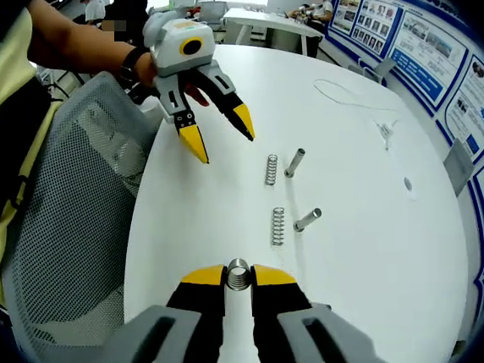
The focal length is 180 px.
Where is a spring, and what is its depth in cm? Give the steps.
Location: (278, 214)
Opposite edges: (277, 245), (278, 207)
Size in the image = √((278 - 277)² + (245 - 207)²) = 38 px
True size ≈ 5.2 cm
Depth = focal length · true size / size in the image = 180 · 5.2 / 38 = 24.6 cm
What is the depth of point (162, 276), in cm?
18.9
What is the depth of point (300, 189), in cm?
27.2
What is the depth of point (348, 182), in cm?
29.0
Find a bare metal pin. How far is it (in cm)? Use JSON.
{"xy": [289, 172], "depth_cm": 27.4}
